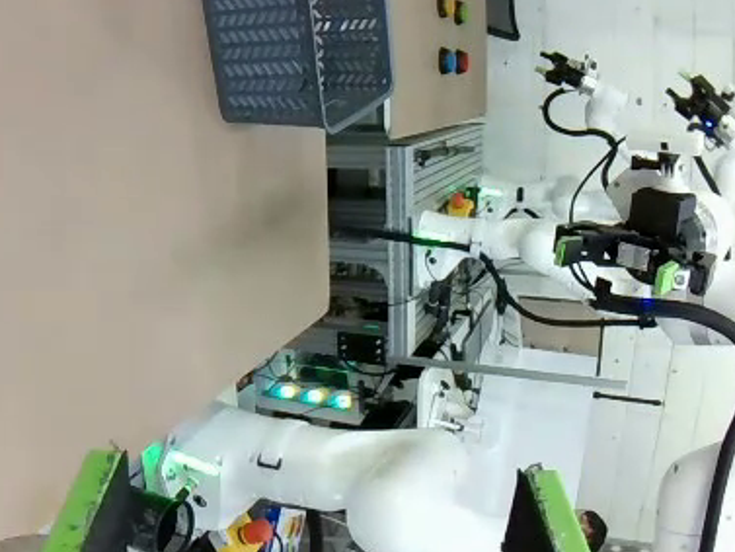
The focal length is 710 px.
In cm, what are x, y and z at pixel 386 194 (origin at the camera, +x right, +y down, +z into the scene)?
(5.3, -21.5, 185.1)

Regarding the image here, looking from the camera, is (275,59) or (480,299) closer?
(275,59)

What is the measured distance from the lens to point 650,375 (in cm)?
280.4

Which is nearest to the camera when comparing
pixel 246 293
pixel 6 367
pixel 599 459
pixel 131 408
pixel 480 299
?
pixel 6 367

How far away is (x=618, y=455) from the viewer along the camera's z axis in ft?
9.701

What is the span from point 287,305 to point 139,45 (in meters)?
0.425

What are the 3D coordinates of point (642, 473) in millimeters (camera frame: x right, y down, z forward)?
(1251, 863, 2940)

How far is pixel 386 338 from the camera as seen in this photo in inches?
77.95

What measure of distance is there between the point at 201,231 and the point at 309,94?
18.6 cm

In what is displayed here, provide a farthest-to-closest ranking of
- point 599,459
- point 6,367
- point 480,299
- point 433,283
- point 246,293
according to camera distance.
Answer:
point 599,459, point 480,299, point 433,283, point 246,293, point 6,367

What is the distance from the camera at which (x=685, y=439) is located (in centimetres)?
281.8

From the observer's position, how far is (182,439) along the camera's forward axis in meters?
0.920

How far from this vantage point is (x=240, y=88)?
0.723m

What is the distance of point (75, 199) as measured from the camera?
1.828 feet

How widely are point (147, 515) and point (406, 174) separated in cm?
121.9

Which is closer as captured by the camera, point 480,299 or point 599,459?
point 480,299

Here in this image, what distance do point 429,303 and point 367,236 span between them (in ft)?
0.925

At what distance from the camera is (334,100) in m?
0.808

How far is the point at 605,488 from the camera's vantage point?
303.1cm

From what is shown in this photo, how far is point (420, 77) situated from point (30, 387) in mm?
1576

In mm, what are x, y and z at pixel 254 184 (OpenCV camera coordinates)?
(-133, -110, 831)

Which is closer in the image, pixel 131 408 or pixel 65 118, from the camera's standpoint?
pixel 65 118

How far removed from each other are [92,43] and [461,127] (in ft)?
6.041
